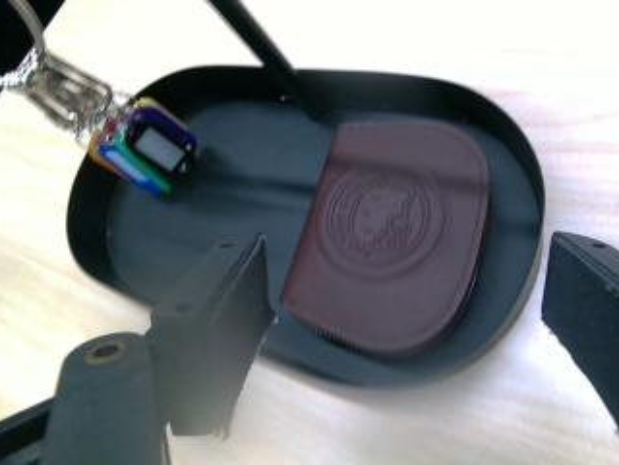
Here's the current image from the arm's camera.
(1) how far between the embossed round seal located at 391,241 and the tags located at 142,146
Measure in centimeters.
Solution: A string stretched from the embossed round seal located at 391,241 to the tags located at 142,146 would measure 16.4cm.
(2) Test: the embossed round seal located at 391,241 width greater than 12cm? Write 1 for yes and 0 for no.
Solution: 0
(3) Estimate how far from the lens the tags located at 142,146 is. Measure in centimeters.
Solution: Measured from the camera, the tags located at 142,146 is 24.6cm away.
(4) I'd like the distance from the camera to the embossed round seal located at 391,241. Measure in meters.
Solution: Looking through the camera, the embossed round seal located at 391,241 is about 0.186m away.
